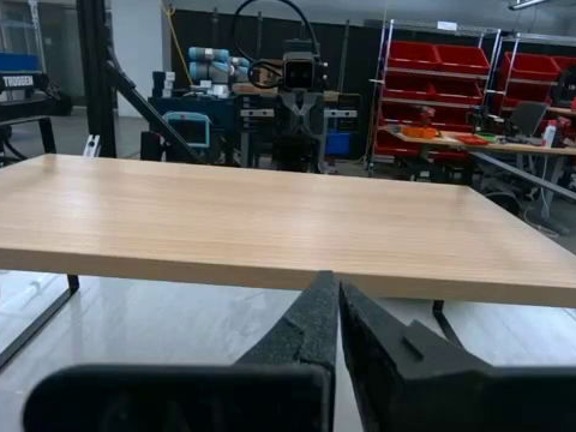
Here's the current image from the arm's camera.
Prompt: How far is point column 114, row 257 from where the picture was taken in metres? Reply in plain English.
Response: Along the camera's viewing axis, point column 114, row 257 is 0.18 m out.

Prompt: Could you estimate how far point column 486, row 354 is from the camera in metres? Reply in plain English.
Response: The depth at point column 486, row 354 is 0.35 m.

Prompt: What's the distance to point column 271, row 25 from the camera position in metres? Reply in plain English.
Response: The estimated depth of point column 271, row 25 from the camera is 3.28 m.

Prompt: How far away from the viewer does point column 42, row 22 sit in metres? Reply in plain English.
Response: Point column 42, row 22 has a depth from the camera of 3.42 m.

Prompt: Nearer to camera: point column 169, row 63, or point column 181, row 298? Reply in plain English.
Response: Checking point column 169, row 63 against point column 181, row 298, the one with less depth is point column 181, row 298.

